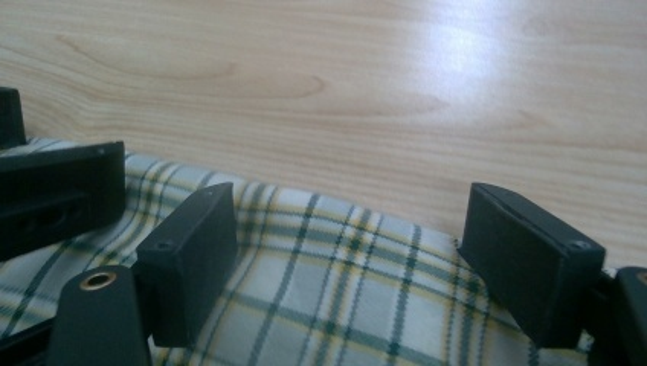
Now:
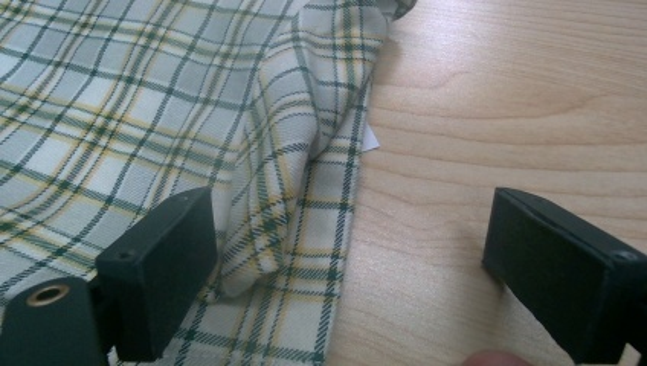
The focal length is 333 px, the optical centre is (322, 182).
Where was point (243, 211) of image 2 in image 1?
moved
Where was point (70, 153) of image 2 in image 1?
out of view
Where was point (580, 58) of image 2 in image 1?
out of view
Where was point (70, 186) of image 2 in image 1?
out of view
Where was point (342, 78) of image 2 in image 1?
out of view
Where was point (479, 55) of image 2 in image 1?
out of view
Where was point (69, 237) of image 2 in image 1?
out of view
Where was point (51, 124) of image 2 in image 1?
out of view
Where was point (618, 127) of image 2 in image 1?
out of view
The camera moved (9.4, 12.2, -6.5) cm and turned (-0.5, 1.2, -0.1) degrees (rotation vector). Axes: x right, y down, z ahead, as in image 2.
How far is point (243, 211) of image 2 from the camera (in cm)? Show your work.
Match in image 1: it moved, so can't triangulate
Estimated depth ≈ 8.8 cm
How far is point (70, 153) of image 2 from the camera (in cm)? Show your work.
Match in image 1: out of view, so can't triangulate
Estimated depth ≈ 11.4 cm
